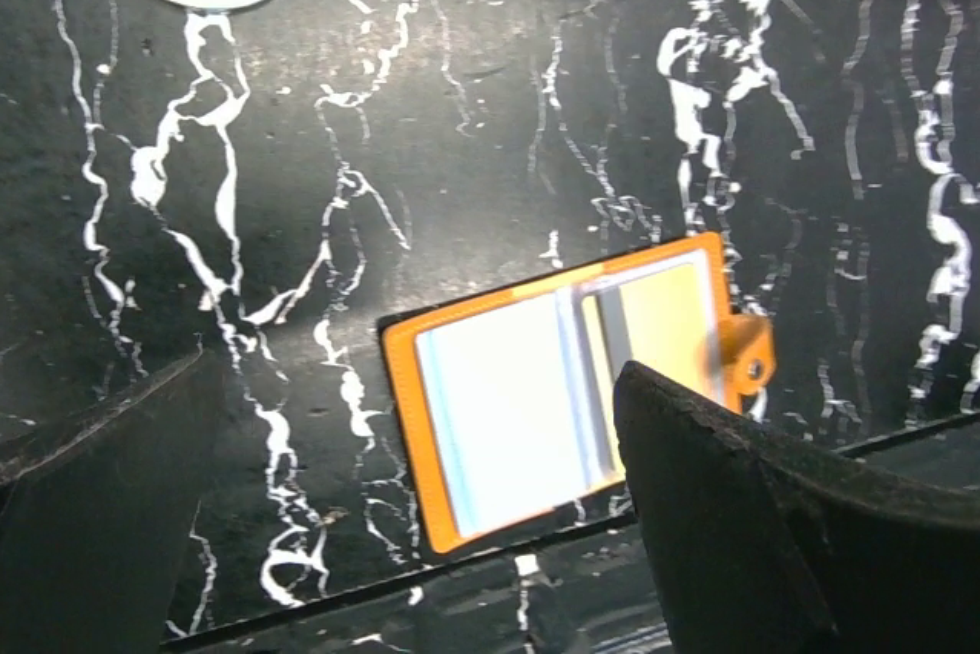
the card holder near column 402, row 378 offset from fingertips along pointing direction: 6cm
